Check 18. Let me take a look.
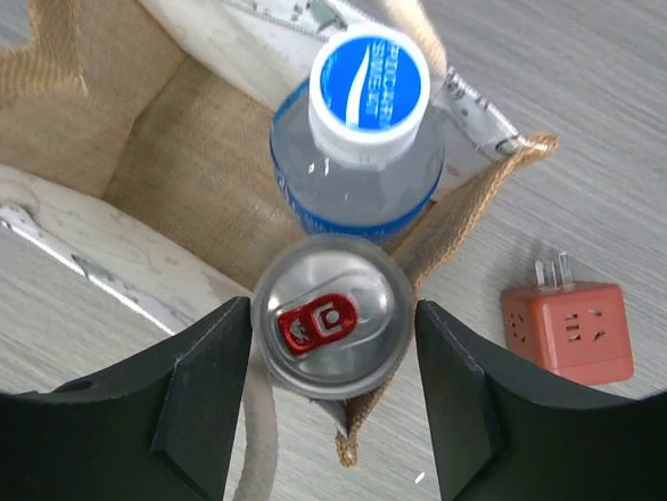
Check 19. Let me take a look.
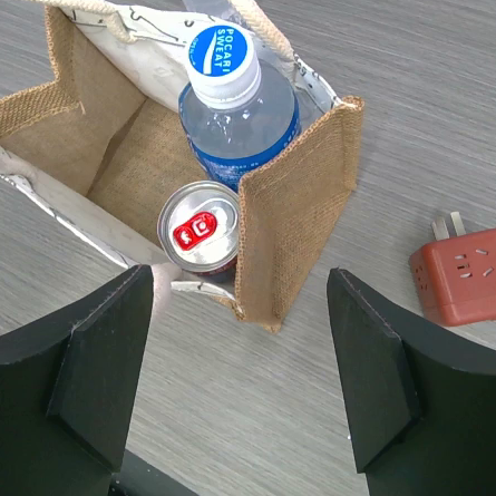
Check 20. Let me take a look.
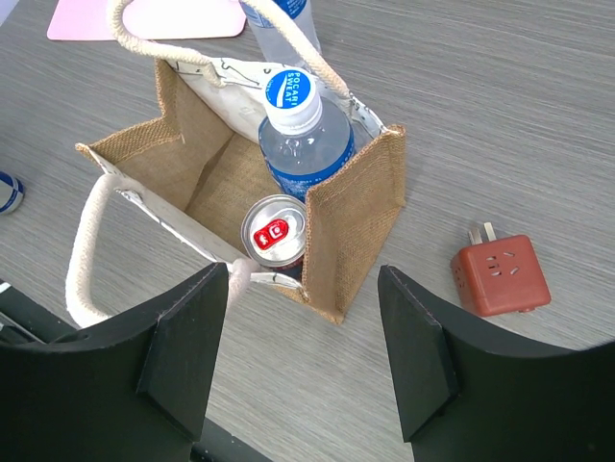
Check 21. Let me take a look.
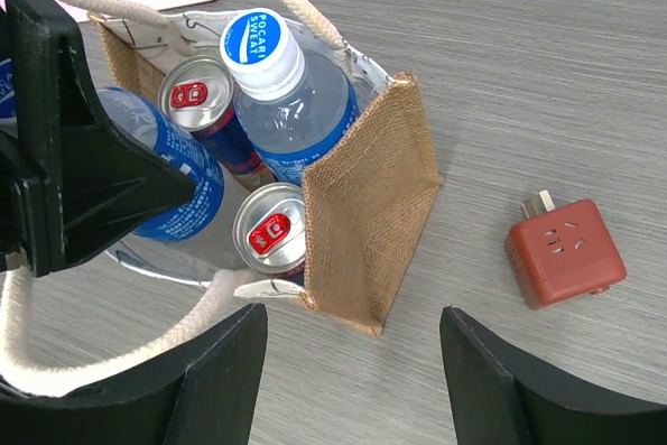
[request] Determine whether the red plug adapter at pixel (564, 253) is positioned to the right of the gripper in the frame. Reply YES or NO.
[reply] YES.
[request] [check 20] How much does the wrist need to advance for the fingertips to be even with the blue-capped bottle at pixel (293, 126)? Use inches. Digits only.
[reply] 3.6
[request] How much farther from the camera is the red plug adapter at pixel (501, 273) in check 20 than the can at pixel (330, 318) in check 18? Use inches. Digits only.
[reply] 6.1
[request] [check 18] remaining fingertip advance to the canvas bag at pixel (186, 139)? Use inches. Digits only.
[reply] 6.9
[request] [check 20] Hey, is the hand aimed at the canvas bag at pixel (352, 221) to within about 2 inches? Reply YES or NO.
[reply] NO.
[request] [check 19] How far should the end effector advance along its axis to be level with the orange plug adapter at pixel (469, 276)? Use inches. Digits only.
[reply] 2.9
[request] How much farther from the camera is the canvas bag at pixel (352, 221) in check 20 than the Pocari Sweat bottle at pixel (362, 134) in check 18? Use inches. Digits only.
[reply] 8.4
